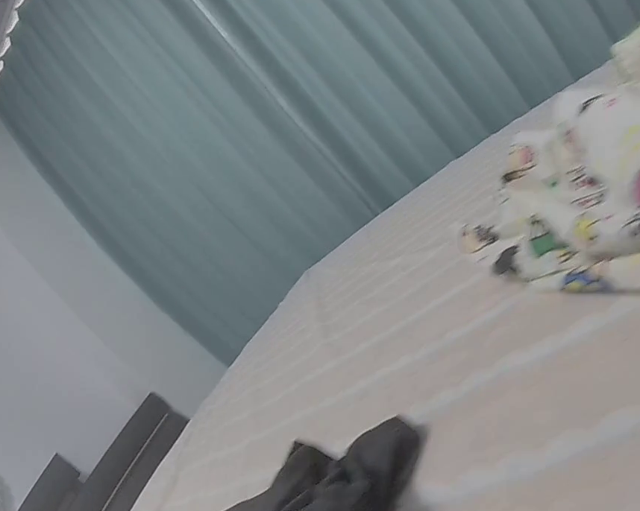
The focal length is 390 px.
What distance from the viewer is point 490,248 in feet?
1.103

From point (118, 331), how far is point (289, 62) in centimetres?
181.2

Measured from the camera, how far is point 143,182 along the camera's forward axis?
2.235 meters

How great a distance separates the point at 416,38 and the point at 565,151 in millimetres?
1362

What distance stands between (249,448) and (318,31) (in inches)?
61.07

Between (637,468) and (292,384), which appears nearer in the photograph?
(637,468)

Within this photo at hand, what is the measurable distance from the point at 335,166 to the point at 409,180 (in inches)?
13.11

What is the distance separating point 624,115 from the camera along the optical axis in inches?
6.38

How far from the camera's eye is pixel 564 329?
20.3 centimetres

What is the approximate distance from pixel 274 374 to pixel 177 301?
6.656 ft

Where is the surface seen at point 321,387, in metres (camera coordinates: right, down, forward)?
(-0.003, 0.155, 0.456)

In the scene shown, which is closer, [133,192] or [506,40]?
[506,40]

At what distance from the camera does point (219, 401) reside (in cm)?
91.4

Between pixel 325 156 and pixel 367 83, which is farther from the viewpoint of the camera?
pixel 325 156

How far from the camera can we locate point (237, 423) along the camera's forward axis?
0.639 m

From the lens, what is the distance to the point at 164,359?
2491 millimetres

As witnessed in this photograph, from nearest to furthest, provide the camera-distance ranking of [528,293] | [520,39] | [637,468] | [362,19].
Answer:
[637,468] → [528,293] → [520,39] → [362,19]

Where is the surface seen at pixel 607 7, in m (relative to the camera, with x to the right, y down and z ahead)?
(0.934, -0.982, 1.056)

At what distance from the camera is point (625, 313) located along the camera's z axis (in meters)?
0.169

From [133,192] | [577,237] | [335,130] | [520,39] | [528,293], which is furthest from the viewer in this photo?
[133,192]

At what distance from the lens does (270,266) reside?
7.058 feet

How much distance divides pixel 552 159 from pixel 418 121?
1349mm

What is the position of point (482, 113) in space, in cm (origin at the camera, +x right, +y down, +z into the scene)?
(59.0, -57.6, 140.7)
